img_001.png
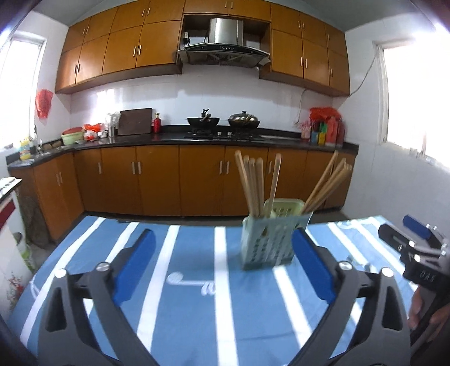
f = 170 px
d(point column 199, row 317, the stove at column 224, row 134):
1.51 m
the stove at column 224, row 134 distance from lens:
1.58 m
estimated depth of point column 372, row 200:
1.34 m
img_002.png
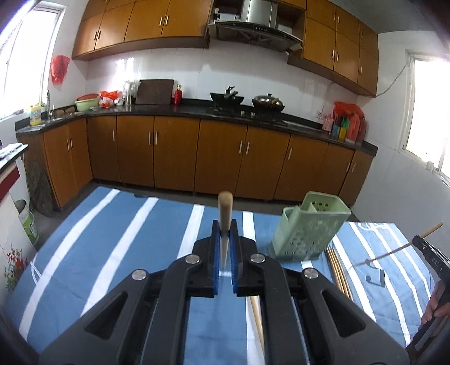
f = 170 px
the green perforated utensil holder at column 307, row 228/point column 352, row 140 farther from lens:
Point column 352, row 140
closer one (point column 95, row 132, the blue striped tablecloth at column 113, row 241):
The blue striped tablecloth at column 113, row 241
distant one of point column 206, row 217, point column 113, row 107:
Point column 113, row 107
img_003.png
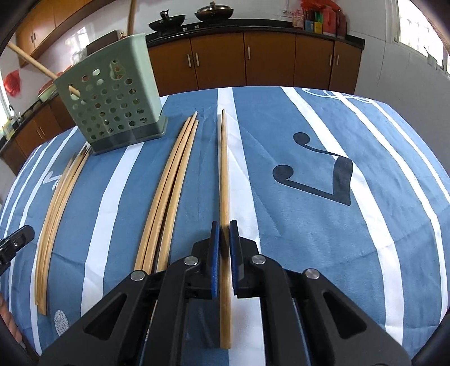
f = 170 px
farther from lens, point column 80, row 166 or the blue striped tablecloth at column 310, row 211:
Point column 80, row 166
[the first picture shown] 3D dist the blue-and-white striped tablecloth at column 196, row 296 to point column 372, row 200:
1.96 m
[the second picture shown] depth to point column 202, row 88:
1.64 m
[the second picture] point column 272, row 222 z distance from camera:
0.44 m
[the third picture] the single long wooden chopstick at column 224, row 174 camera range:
0.16 m
